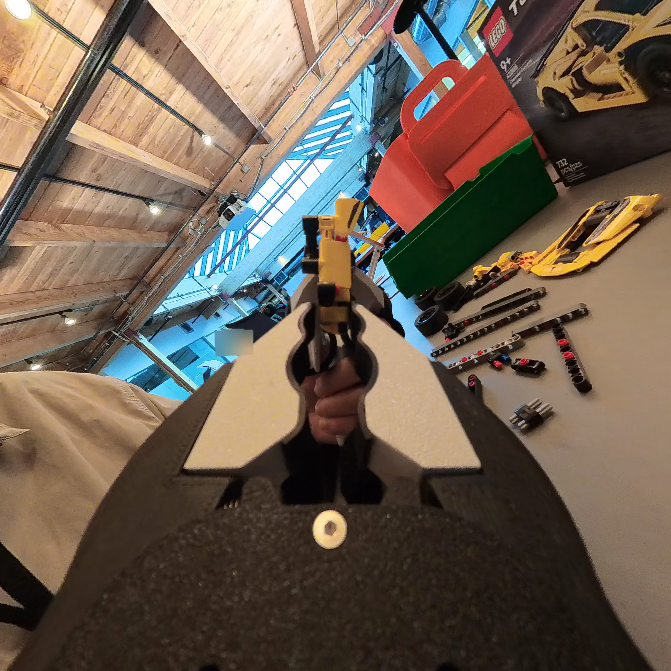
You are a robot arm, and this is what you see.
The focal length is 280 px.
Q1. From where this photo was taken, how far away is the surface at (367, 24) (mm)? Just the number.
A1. 4054

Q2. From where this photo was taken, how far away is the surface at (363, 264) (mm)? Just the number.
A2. 3169

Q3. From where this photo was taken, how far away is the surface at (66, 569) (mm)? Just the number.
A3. 233

